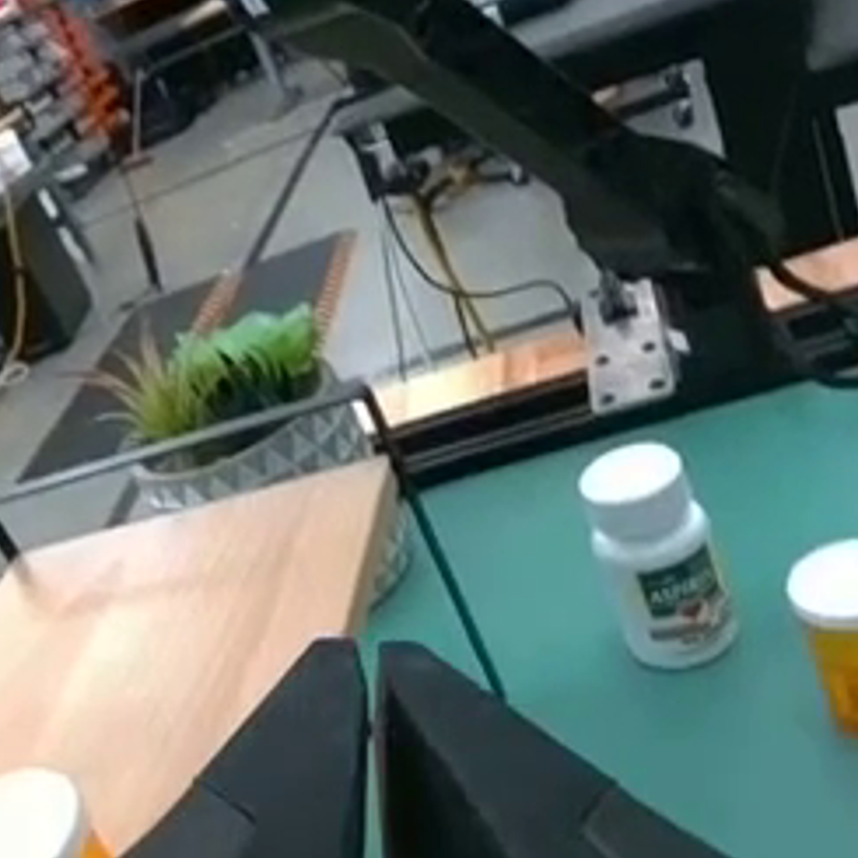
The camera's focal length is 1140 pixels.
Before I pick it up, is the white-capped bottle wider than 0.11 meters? no
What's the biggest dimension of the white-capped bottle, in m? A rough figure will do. roughly 0.10 meters
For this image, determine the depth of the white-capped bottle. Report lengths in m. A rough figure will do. roughly 0.48 meters
